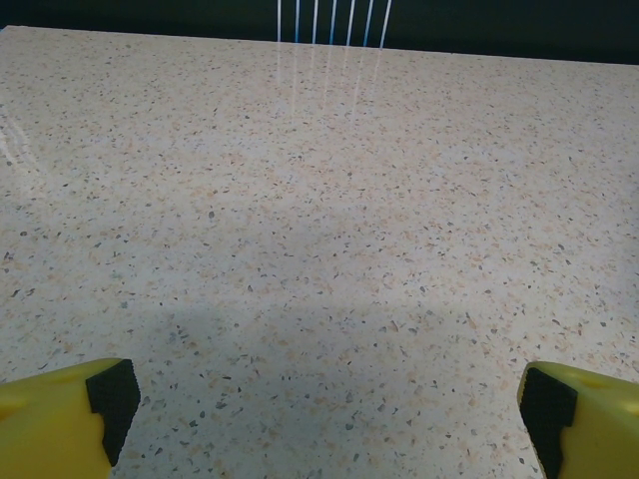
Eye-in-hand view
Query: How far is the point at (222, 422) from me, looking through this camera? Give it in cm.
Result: About 15.5 cm
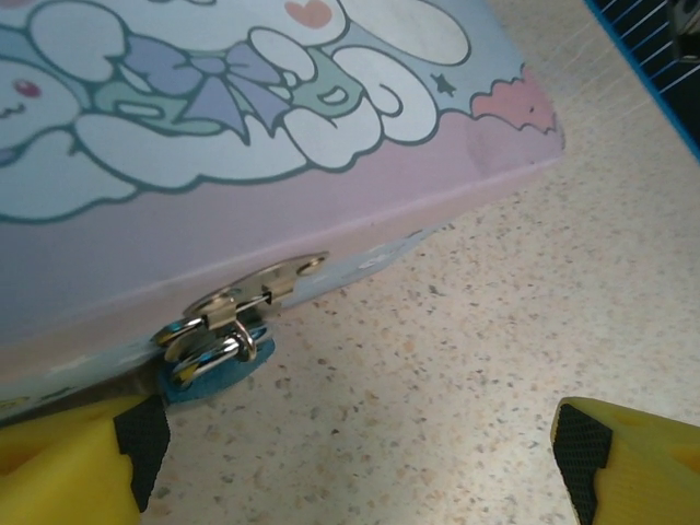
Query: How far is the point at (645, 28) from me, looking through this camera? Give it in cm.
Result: About 44.4 cm
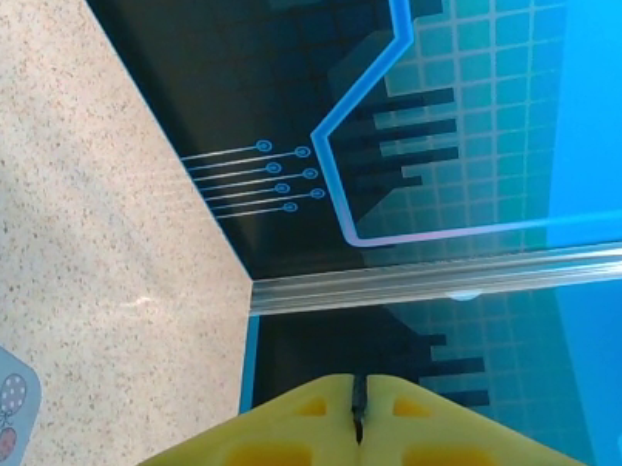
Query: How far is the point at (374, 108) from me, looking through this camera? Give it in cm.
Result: About 61.7 cm
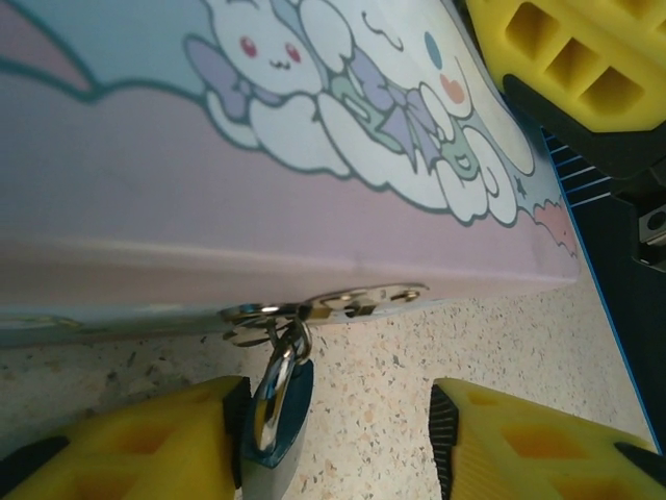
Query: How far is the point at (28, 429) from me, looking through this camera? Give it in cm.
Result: About 7.7 cm
